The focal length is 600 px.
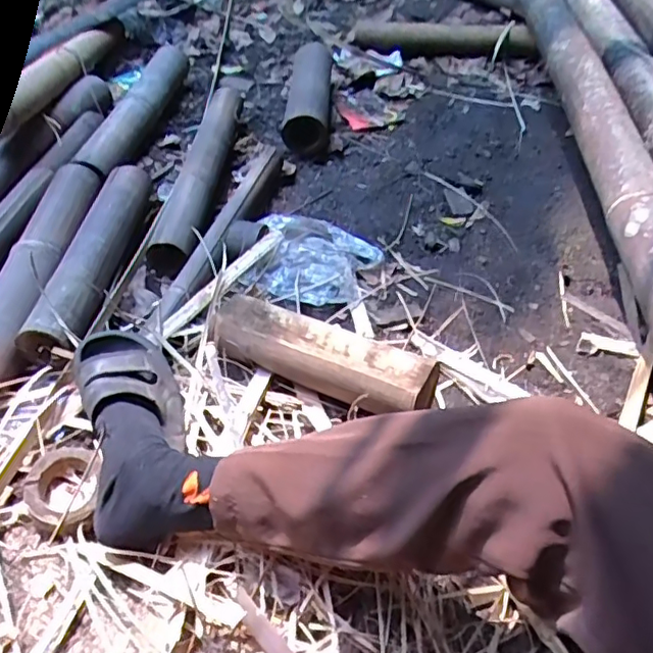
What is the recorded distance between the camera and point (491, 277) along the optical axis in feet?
2.974

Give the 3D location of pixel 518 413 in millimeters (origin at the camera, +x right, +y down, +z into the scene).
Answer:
(139, 63, 436)

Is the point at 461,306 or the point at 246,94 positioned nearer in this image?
the point at 461,306

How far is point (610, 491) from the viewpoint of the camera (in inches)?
15.28

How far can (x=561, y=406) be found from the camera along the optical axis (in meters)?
0.426

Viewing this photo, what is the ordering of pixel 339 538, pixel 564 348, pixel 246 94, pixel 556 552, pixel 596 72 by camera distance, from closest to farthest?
pixel 556 552
pixel 339 538
pixel 564 348
pixel 596 72
pixel 246 94

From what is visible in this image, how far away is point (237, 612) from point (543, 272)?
65.8 centimetres

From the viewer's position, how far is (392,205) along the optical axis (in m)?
1.054

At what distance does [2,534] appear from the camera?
65.5 centimetres

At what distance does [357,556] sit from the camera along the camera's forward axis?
0.501 meters

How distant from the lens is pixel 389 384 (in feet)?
2.234

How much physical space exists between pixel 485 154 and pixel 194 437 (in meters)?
0.780

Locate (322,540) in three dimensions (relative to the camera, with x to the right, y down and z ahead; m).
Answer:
(-0.003, 0.180, 0.508)

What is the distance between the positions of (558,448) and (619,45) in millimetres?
973

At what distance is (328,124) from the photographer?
1.190 meters

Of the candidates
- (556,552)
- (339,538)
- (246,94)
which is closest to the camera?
(556,552)

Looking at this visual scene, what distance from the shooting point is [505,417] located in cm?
43.9

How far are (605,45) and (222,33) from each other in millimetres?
924

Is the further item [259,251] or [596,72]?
[596,72]

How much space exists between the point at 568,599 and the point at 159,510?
14.75 inches

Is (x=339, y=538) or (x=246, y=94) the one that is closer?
(x=339, y=538)

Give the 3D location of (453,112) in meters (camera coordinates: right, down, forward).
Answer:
(0.264, -0.444, 1.258)

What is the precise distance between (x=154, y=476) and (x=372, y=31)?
1250 millimetres
